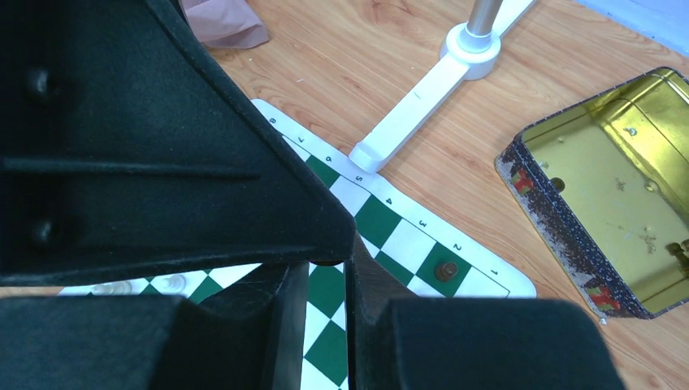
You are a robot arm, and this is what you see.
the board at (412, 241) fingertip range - 7.3 inches
